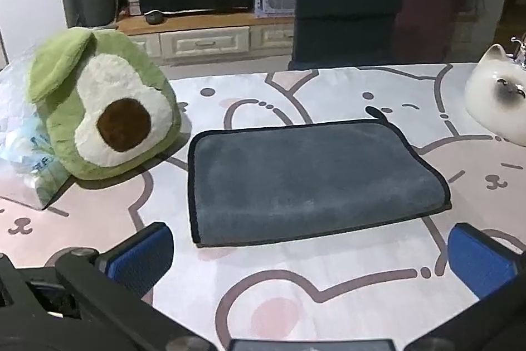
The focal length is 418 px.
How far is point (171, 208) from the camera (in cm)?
46.4
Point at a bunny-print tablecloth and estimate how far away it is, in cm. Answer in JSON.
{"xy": [323, 286], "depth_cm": 39.8}
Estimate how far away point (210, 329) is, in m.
0.347
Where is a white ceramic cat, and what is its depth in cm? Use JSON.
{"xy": [515, 102], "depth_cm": 57.8}
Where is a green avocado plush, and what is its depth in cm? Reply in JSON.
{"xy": [106, 108], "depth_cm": 45.4}
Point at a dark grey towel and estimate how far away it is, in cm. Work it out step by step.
Position in the image: (312, 177)
Endpoints: (187, 194), (425, 160)
Size in pixels = √((425 - 187)² + (194 - 160)²) = 240 px
Physical size ≈ 30.1 cm
Depth = focal length × physical size / size in pixels = 418 × 30.1 / 240 = 52.4 cm
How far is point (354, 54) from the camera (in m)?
1.459
